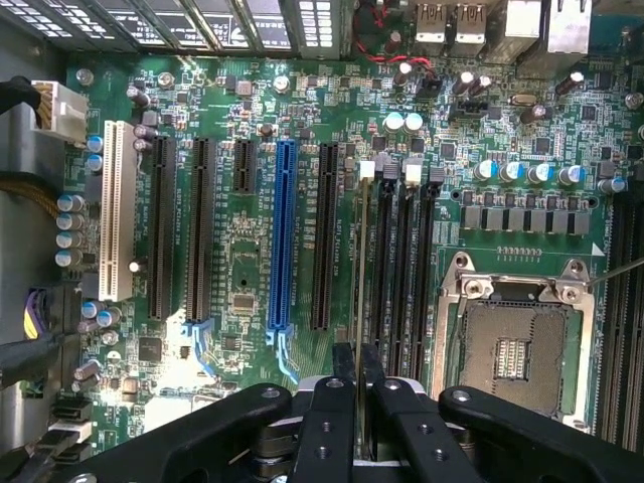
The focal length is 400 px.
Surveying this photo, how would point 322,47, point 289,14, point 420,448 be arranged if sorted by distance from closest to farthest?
point 420,448
point 289,14
point 322,47

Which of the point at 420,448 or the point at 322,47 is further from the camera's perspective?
the point at 322,47

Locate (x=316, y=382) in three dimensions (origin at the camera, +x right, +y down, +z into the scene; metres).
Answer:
(-0.001, 0.041, 0.118)

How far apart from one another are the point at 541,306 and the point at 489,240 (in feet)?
0.134

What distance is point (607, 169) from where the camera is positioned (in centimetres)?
18.8

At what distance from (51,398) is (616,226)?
29.3cm

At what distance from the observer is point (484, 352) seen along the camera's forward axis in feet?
0.633

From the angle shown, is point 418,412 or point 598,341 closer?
point 418,412

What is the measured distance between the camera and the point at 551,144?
0.189 meters

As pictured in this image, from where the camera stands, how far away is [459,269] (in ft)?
0.629

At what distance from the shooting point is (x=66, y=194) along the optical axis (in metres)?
0.191

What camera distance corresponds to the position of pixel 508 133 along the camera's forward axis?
19.0cm

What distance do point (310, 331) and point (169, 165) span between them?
0.347 ft

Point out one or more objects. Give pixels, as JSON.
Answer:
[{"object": "ram", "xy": [360, 261]}]

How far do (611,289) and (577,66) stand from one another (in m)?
0.109

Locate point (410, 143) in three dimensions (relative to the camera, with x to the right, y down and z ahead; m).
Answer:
(0.043, -0.050, 0.192)

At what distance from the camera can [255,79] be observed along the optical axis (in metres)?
0.193

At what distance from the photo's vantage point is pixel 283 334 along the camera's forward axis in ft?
0.600
